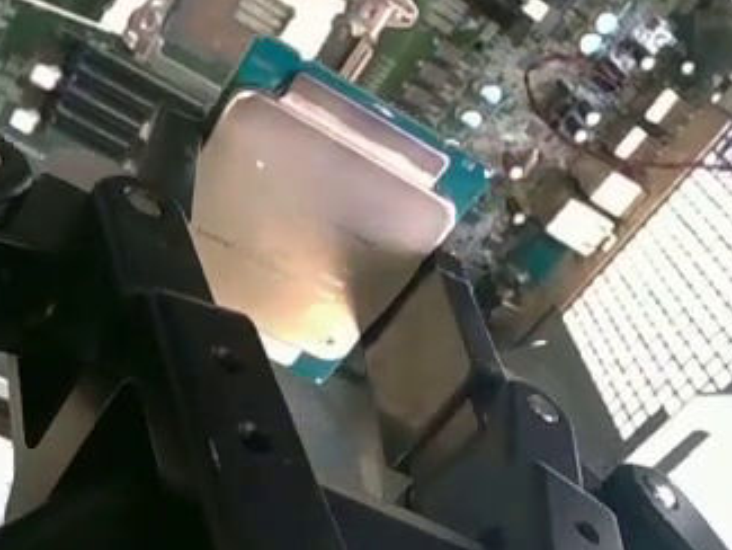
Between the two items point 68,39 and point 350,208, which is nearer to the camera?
point 350,208

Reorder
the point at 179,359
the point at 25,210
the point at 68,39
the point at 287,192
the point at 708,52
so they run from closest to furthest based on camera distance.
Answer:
the point at 179,359, the point at 25,210, the point at 287,192, the point at 68,39, the point at 708,52

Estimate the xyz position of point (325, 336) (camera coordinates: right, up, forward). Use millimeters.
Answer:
(-7, -11, 155)

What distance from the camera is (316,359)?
6.21 inches

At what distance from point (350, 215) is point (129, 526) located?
0.076 metres

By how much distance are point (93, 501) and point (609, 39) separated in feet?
1.043

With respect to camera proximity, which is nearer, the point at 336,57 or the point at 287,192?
the point at 287,192

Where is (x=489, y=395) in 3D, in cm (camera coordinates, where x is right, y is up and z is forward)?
(1.7, -1.6, 12.4)

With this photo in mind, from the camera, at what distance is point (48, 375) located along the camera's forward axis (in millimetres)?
100

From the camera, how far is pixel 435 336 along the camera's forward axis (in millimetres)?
140

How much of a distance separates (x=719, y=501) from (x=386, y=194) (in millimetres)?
467

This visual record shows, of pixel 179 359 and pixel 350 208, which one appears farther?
pixel 350 208

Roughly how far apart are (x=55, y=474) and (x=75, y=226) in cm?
3.1

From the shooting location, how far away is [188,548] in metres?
0.070

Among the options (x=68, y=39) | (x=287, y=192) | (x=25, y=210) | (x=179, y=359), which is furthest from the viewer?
(x=68, y=39)

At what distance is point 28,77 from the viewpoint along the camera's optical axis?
322 millimetres

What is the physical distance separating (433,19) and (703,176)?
0.375ft

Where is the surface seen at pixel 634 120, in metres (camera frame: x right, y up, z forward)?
(0.105, 0.061, 0.360)

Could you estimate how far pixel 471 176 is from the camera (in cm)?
14.3

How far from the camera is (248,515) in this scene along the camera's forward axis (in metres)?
0.069

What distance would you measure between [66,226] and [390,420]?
60 mm

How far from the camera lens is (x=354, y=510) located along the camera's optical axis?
0.087 metres

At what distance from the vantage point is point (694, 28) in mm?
353
